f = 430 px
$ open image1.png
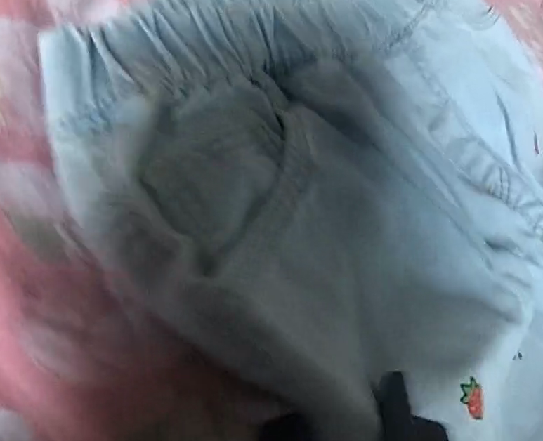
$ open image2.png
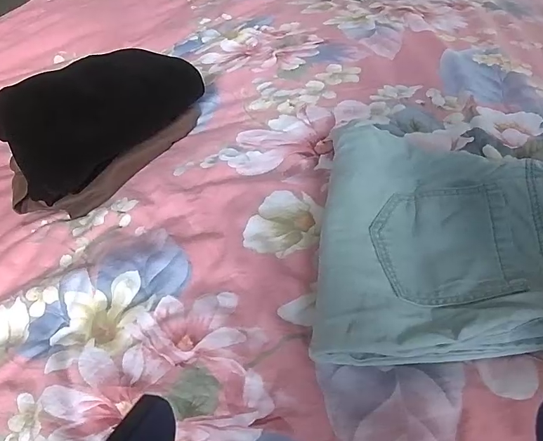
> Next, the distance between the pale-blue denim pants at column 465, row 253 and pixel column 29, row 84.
~56.7cm
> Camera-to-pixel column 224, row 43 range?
Roughly 69.1cm from the viewpoint.
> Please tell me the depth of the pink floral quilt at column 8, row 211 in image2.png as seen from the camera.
Somewhere near 50.8cm.
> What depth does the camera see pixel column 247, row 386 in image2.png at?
It's 28.0cm away.
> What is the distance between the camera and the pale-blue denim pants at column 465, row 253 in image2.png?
30.3cm.
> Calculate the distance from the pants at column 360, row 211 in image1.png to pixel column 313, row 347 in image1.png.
Around 5.3cm, point to point.
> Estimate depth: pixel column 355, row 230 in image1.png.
14.0cm from the camera.
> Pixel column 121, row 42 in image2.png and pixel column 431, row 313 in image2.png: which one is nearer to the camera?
Pretty sure it's pixel column 431, row 313 in image2.png.
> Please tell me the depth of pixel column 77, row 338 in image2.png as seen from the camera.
The camera is 34.1cm from pixel column 77, row 338 in image2.png.
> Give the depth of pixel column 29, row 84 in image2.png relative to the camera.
50.4cm or so.
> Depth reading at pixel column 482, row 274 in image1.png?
It's 16.2cm away.
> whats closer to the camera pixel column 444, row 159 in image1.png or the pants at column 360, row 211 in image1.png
The pants at column 360, row 211 in image1.png is closer to the camera.
